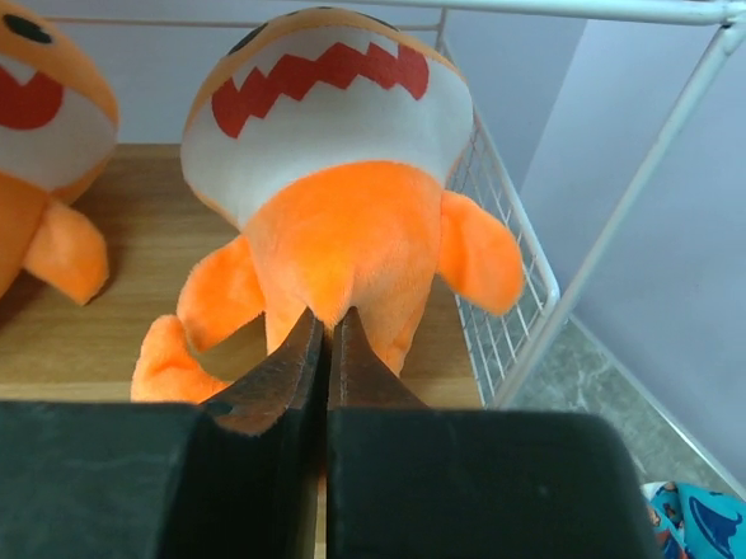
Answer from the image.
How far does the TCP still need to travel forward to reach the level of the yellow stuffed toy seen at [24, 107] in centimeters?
About 9.3 centimetres

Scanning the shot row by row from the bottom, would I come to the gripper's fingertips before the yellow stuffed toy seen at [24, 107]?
Yes

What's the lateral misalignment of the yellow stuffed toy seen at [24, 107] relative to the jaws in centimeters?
Left by 12.8 centimetres

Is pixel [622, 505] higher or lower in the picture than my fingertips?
Lower

